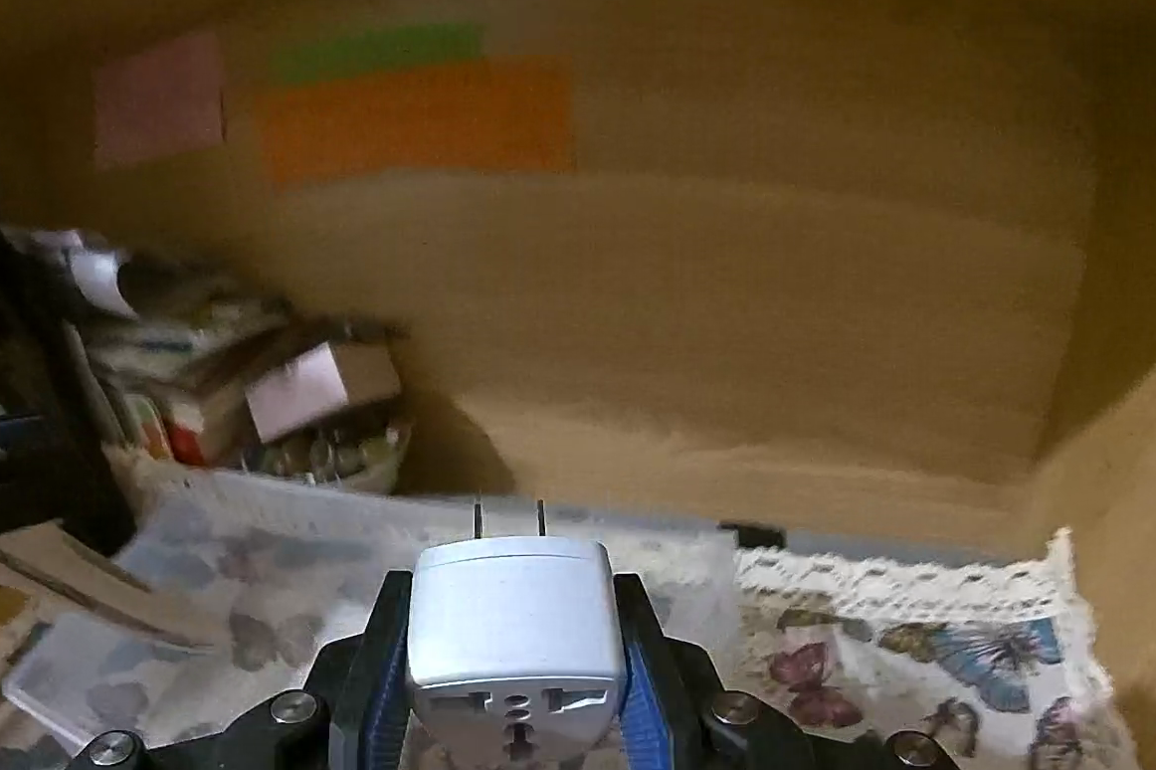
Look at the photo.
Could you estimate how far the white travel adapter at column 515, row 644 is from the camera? The depth is 95 mm.
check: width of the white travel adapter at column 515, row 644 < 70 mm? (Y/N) Y
